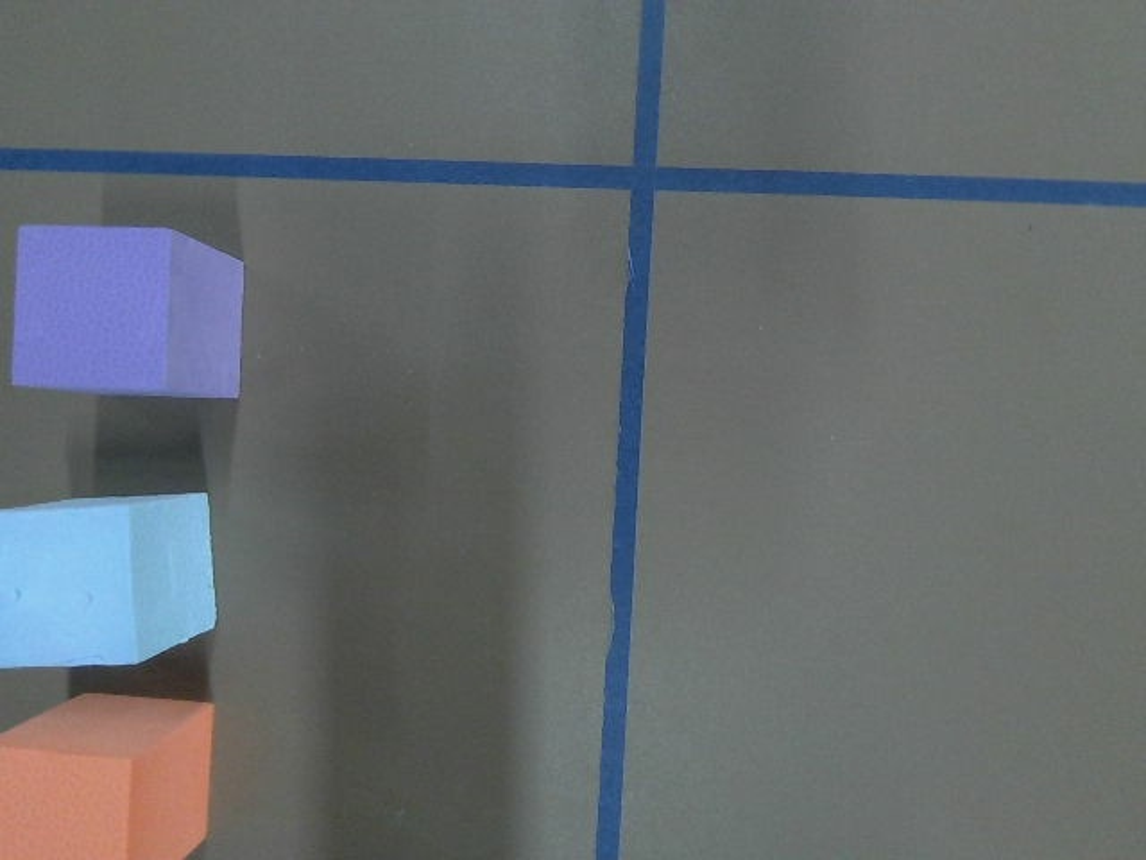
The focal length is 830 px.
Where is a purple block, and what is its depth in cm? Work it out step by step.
Position in the image: (126, 309)
Edge pixels: (125, 392), (131, 227)
Size in the image = √((131 - 125)² + (392 - 227)²) = 165 px
Physical size ≈ 6.2 cm
Depth = focal length · physical size / size in the image = 830 · 6.2 / 165 = 31.2 cm
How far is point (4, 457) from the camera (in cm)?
37.5
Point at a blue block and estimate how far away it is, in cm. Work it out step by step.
Position in the image: (104, 577)
Edge pixels: (100, 498), (109, 663)
Size in the image = √((109 - 100)² + (663 - 498)²) = 165 px
Physical size ≈ 6.2 cm
Depth = focal length · physical size / size in the image = 830 · 6.2 / 165 = 31.2 cm
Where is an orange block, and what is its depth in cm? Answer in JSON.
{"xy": [104, 778], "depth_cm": 30.8}
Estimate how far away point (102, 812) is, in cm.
30.7
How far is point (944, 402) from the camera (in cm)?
35.3
